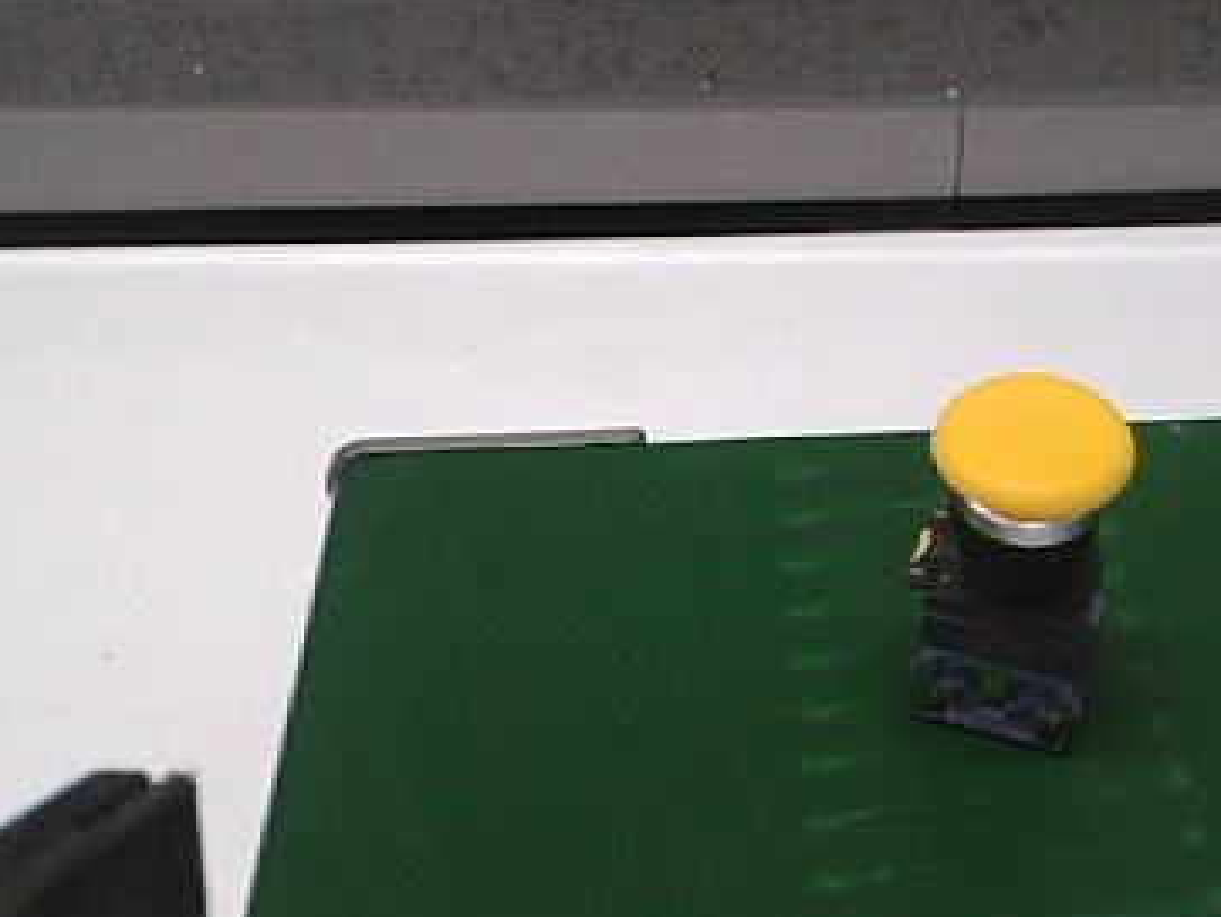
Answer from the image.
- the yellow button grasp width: 3.7 centimeters.
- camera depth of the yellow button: 30.6 centimeters.
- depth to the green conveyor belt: 35.4 centimeters.
